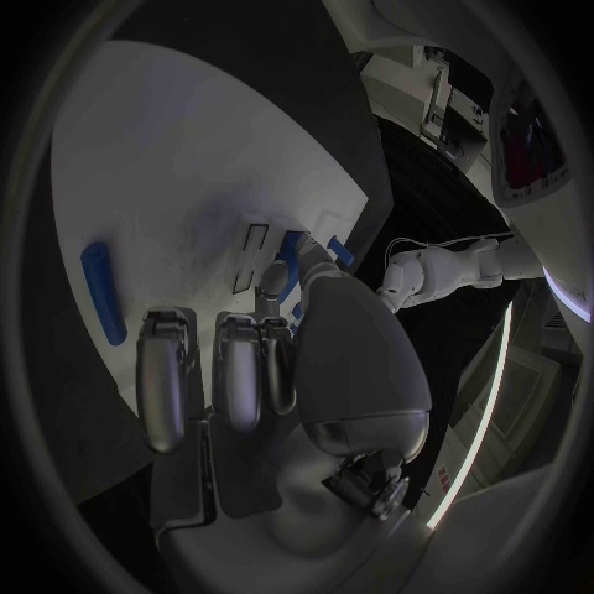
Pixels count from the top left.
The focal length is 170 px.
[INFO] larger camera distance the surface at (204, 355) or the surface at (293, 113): surface at (204, 355)
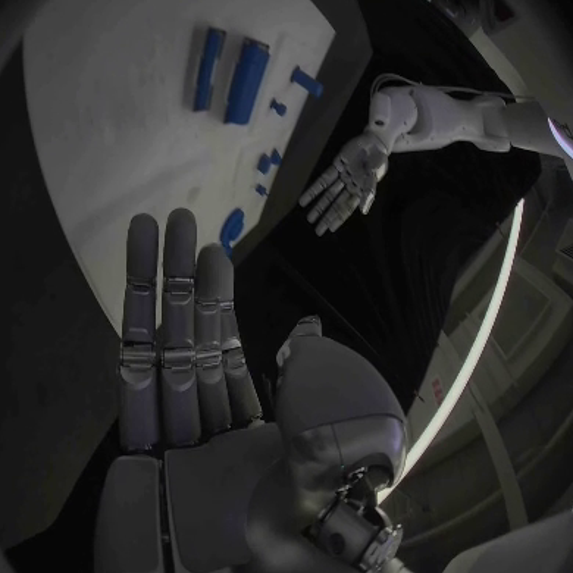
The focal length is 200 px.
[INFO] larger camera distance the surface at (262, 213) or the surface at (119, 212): surface at (262, 213)
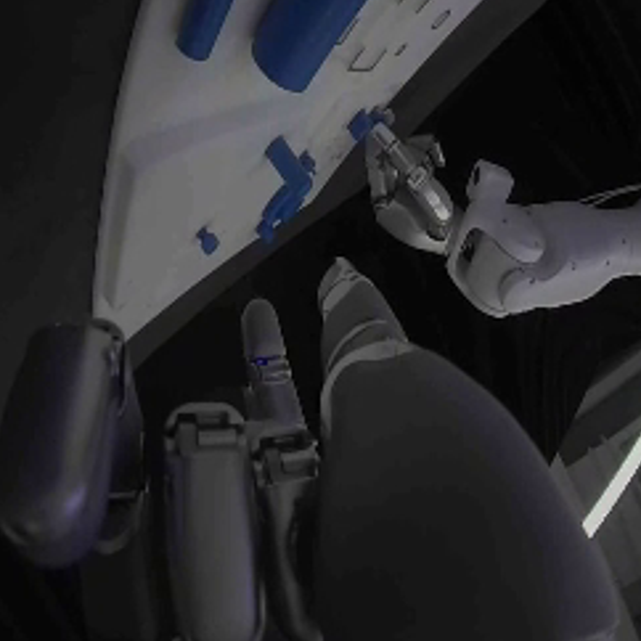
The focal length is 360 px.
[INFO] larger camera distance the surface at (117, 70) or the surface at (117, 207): surface at (117, 207)
